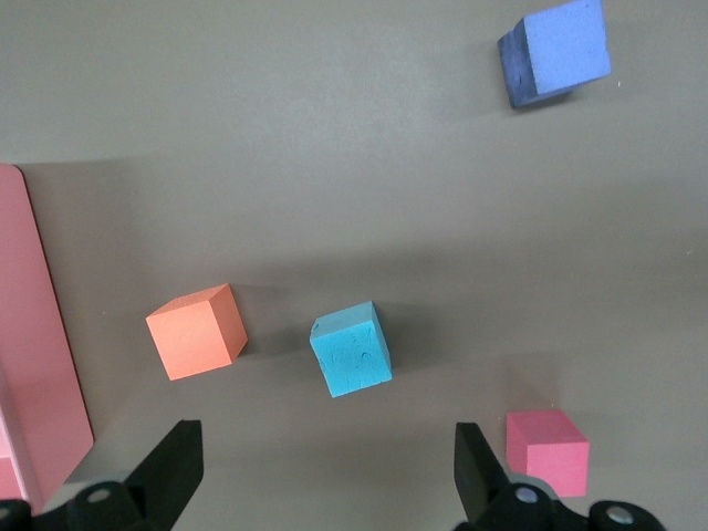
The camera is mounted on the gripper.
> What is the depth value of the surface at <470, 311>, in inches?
That's 16.9 inches.
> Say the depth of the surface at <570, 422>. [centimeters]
About 43.2 centimeters from the camera.
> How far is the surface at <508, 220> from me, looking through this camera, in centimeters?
About 41.0 centimeters from the camera.
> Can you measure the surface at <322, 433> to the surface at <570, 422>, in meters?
Estimated: 0.255 meters.
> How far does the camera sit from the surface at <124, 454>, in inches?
18.3 inches.
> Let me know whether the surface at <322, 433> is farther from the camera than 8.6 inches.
yep
